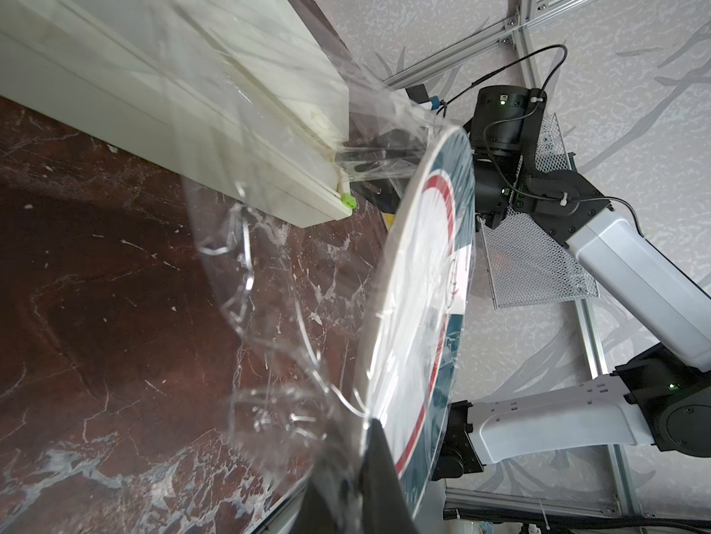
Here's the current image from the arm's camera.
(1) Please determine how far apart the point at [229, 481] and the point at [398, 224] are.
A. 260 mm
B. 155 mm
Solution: A
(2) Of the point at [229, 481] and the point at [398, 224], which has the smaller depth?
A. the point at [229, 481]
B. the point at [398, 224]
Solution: B
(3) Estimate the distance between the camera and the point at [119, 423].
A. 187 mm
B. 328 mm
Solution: A
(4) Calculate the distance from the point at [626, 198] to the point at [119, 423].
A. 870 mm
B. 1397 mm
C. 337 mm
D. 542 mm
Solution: A
